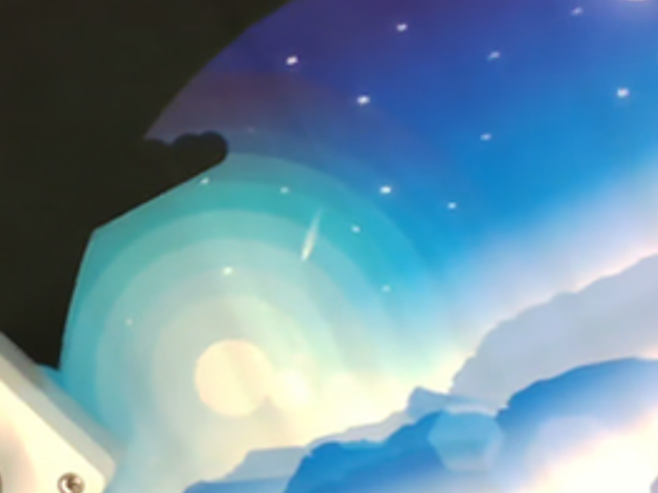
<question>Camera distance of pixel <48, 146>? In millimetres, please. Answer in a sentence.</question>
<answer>The camera is separated from pixel <48, 146> by 423 mm.</answer>
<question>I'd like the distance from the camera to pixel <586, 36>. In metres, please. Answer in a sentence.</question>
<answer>The distance from the camera to pixel <586, 36> is 0.443 m.</answer>
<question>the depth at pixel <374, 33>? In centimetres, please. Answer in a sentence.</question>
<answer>The z-distance from the camera to pixel <374, 33> is 43.5 cm.</answer>
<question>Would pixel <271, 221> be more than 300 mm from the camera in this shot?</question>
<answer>yes</answer>
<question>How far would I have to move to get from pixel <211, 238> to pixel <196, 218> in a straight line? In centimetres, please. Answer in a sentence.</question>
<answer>In the real scene, pixel <211, 238> and pixel <196, 218> are separated by 1.0 cm, point to point.</answer>
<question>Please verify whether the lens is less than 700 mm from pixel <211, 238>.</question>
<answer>yes</answer>
